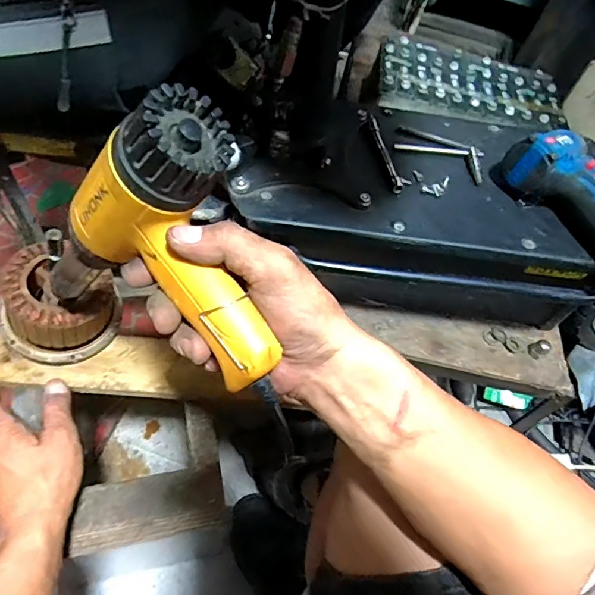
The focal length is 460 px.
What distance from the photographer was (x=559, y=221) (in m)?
0.488

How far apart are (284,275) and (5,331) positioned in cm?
39.4

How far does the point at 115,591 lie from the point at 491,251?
2.297ft

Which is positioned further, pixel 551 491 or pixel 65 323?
pixel 65 323

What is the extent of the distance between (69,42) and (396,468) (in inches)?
14.47

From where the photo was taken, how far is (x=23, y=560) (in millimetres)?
343

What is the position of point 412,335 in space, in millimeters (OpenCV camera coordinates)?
(144, 48, 577)

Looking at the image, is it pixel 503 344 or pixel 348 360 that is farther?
pixel 503 344

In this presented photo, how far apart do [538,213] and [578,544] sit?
1.081 ft

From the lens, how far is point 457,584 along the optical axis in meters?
0.336

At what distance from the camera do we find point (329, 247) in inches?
19.69

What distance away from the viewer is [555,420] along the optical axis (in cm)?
98.0

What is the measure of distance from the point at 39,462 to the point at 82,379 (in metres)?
0.122

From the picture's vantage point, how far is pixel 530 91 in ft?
2.508

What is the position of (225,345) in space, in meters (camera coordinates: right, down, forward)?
(-0.040, 0.027, 0.256)

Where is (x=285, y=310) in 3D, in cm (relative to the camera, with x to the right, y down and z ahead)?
(-0.7, 0.8, 25.9)

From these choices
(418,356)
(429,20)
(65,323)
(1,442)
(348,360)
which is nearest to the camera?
(348,360)

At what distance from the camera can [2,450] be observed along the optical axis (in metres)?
0.398

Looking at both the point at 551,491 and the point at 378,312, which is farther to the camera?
the point at 378,312

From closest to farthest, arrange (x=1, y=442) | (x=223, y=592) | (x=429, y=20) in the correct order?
(x=1, y=442)
(x=223, y=592)
(x=429, y=20)

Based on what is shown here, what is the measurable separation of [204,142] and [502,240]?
0.341 m

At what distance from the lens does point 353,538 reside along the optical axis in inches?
14.42

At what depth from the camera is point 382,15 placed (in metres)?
1.767
